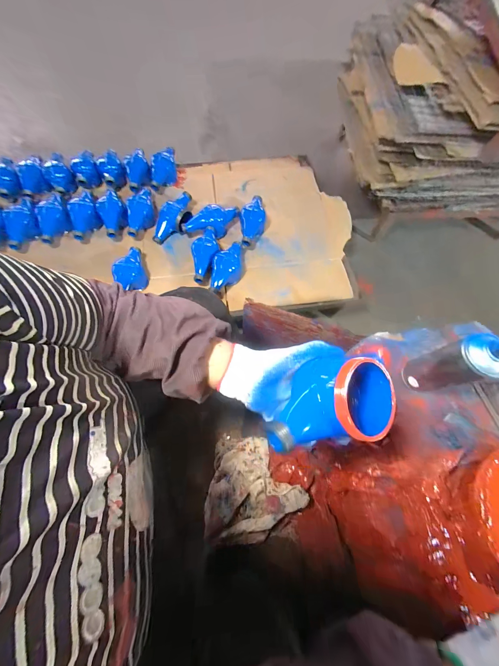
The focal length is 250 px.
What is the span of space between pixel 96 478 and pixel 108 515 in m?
0.036

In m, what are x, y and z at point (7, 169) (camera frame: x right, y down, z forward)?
(-0.801, -0.541, 0.839)

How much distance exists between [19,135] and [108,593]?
78.05 inches

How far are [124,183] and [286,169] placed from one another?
0.587 metres

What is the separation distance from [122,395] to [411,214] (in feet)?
3.639

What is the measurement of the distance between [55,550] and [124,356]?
19.7 centimetres

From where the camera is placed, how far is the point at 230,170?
0.946 meters

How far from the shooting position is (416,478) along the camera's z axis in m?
0.362

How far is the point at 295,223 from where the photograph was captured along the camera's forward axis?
86.8 centimetres

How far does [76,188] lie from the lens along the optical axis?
89.5cm

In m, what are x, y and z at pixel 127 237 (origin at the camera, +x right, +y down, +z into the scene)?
(-0.403, -0.314, 0.837)

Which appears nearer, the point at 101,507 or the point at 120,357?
the point at 101,507

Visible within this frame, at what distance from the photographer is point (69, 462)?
199mm

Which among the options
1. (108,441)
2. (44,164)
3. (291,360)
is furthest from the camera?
(44,164)

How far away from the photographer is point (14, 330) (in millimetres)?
188

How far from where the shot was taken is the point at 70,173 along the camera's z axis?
872 millimetres

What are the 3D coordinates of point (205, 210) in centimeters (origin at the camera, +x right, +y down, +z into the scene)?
(-13.7, -38.5, 79.8)

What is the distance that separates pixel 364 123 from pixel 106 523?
1108 millimetres

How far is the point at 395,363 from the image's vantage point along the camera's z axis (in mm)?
507

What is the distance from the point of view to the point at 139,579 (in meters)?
0.220

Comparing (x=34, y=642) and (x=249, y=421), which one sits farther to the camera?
(x=249, y=421)

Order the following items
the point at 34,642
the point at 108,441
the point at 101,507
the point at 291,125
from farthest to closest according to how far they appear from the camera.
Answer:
the point at 291,125 > the point at 108,441 > the point at 101,507 > the point at 34,642

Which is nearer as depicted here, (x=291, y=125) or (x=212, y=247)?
(x=212, y=247)
